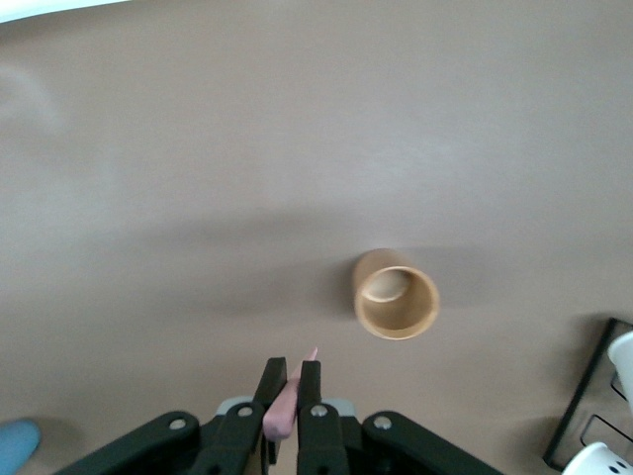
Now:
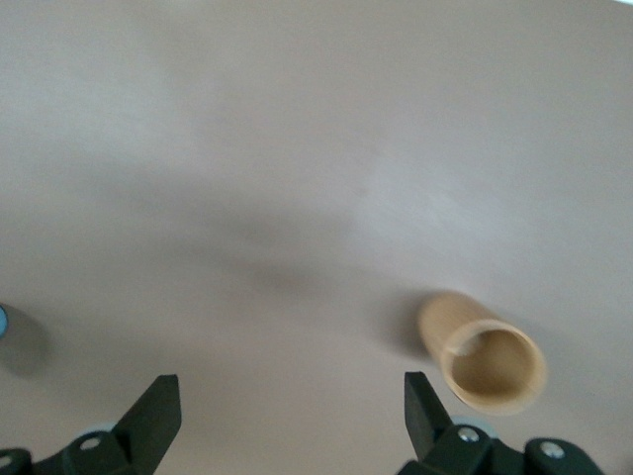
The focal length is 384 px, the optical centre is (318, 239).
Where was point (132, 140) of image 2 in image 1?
[66, 242]
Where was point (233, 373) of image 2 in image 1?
[231, 391]
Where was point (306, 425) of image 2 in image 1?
hidden
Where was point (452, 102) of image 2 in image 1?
[301, 100]
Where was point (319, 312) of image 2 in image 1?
[275, 313]
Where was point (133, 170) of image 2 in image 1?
[79, 266]
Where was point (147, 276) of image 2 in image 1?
[129, 344]
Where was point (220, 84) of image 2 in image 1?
[113, 168]
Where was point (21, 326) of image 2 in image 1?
[50, 426]
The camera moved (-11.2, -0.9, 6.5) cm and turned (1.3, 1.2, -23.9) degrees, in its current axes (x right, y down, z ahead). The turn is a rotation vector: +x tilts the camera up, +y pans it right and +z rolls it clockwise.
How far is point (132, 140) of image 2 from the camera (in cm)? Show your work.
Match in image 1: (66, 242)
Lens distortion: small
With the camera's turn undone = (66, 242) rotated by (-1.3, -1.2, 23.9) degrees = (74, 145)
Parallax in x = 74 - 132 = -58 px
Pixels from centre = 74 - 318 = -244 px
Depth = (focal length × move right - pixels from centre × move ahead) / parallax = (384 × (-11.2) - (-244) × 6.5) / (-58) = (-4300.8 - (-1586)) / (-58) = -2714.8 / (-58) = 46.8 cm
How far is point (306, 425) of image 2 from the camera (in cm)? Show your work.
Match in image 1: hidden, so can't triangulate
Estimated depth ≈ 47.5 cm
